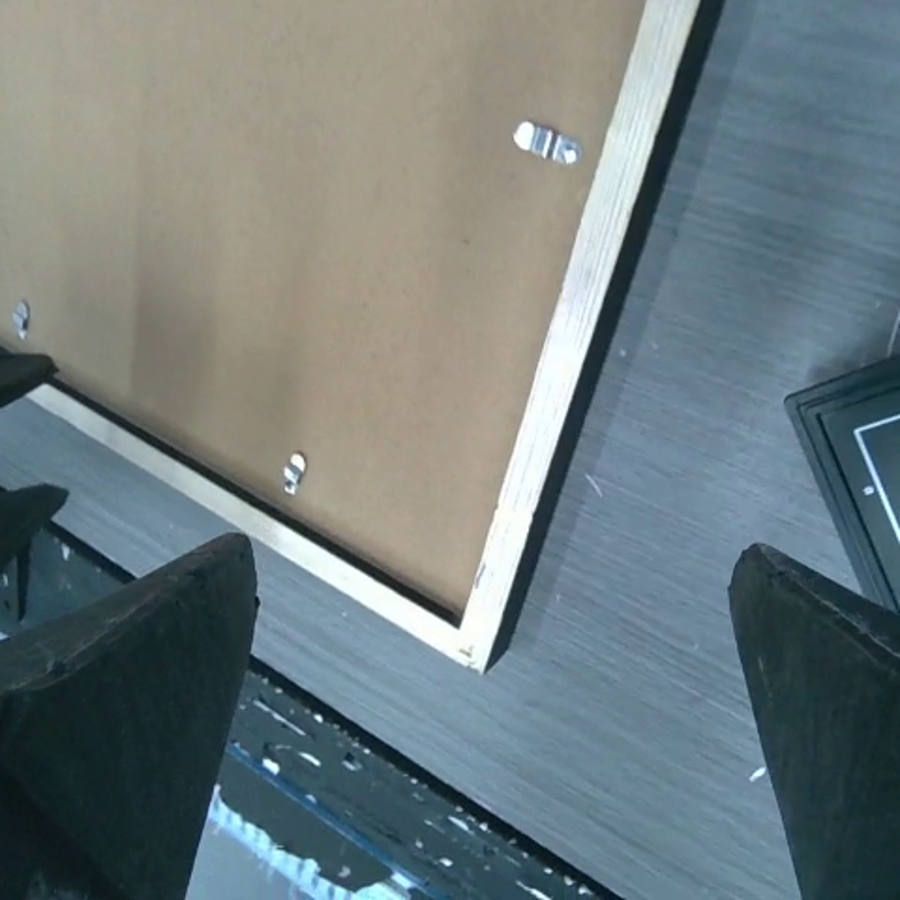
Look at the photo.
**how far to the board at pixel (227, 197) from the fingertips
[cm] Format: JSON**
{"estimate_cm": 24.4}

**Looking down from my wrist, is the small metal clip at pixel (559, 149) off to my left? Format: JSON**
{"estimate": false}

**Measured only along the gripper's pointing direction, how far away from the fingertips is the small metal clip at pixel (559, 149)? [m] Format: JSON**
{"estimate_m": 0.159}

